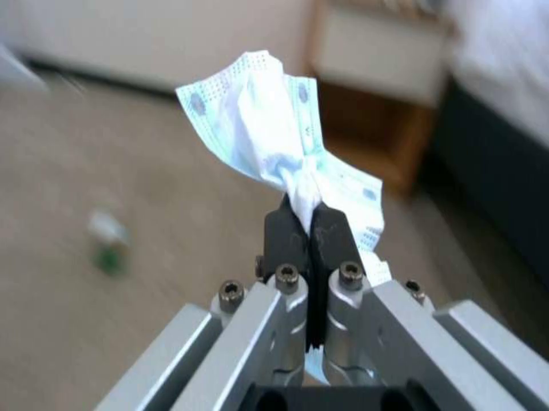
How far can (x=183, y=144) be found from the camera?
3.061 ft

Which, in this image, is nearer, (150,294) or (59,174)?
(150,294)

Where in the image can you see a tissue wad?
(280,125)

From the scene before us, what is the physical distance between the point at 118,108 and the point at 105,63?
0.221 m

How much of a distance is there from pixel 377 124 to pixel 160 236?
2.980ft

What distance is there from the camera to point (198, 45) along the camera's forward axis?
42.32 inches

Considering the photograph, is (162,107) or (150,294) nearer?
(150,294)

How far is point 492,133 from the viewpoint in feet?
2.133

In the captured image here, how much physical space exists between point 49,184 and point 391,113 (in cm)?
108.4

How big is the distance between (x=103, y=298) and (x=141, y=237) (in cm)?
13.8

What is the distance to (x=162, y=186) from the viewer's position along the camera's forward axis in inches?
30.30

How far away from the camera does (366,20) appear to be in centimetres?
73.0

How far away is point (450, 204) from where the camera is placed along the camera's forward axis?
985 millimetres

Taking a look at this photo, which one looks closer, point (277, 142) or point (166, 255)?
point (277, 142)

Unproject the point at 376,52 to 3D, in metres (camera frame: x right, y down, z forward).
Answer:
(0.275, -0.318, 0.763)

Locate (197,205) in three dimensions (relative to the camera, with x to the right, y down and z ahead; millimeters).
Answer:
(-211, -2, 743)

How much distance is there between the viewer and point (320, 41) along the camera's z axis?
0.760 metres

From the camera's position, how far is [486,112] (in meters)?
0.663
